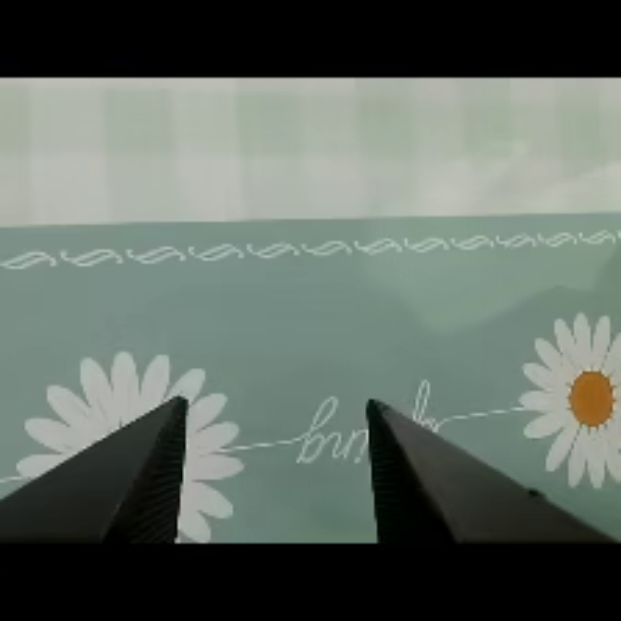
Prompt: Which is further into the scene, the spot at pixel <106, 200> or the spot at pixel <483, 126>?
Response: spot at pixel <483, 126>

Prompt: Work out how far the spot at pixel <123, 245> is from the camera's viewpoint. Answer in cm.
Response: 36.8

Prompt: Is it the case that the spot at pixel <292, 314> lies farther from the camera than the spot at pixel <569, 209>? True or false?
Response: False.

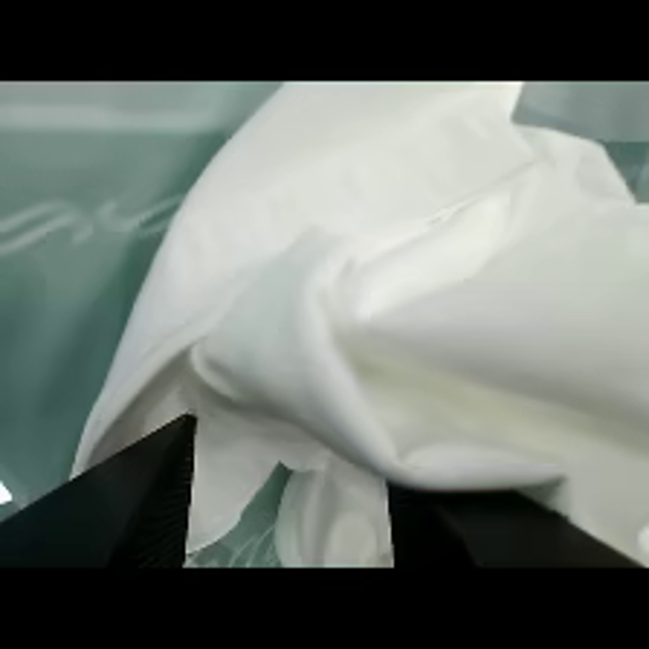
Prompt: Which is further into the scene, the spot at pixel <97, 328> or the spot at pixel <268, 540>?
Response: spot at pixel <268, 540>

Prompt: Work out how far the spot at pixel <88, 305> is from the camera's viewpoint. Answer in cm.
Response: 16.2

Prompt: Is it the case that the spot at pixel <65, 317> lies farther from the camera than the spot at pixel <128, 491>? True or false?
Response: True.

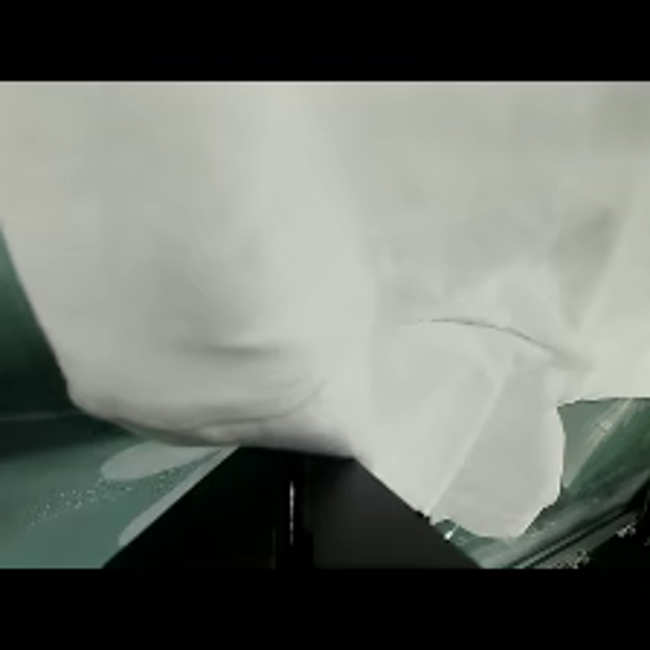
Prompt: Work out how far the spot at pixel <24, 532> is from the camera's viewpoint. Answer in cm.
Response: 14.2

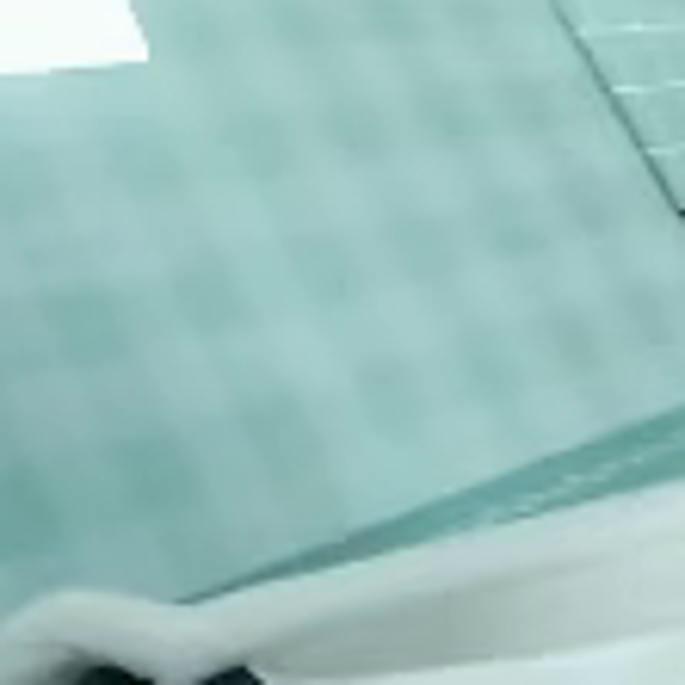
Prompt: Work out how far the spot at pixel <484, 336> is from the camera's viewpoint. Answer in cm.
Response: 73.3

